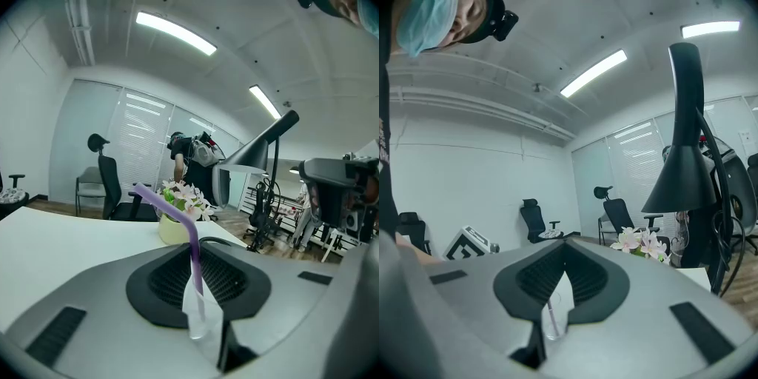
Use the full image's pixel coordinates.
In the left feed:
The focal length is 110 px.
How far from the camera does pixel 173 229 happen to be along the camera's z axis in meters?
0.34

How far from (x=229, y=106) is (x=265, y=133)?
3453 millimetres

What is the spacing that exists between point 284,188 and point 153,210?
496.1cm

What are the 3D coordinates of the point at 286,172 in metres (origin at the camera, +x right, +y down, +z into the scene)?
(4.048, -0.728, 3.732)

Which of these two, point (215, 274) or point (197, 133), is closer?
point (215, 274)

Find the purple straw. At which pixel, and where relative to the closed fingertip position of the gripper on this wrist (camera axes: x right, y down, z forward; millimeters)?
(192, 245), offset (-8, 0, -10)

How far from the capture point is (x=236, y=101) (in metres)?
2.72

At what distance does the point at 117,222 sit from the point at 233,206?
13.077ft

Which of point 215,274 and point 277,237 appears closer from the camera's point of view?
point 215,274

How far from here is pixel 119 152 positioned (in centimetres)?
187.1

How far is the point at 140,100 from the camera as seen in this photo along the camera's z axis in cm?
176.3

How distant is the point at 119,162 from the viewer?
1.91 meters

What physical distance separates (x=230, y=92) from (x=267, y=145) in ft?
11.51

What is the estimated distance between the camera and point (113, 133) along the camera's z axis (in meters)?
1.72

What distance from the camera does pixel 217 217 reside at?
2.79 meters

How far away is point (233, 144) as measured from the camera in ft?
10.26

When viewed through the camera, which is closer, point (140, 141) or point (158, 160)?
point (140, 141)

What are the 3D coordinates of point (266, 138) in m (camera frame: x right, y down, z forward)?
(0.234, -0.157, 0.280)
